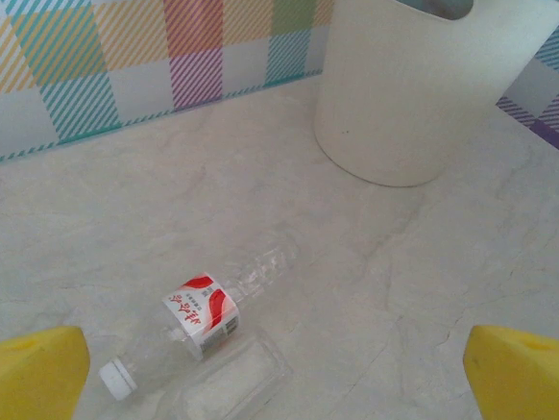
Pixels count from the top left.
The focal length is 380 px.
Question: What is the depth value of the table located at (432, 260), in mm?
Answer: 478 mm.

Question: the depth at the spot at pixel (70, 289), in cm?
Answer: 39.1 cm.

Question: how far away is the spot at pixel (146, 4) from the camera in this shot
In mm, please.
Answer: 467 mm.

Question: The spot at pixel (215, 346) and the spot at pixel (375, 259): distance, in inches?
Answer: 8.7 in.

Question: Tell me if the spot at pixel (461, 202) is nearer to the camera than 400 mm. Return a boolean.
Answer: False

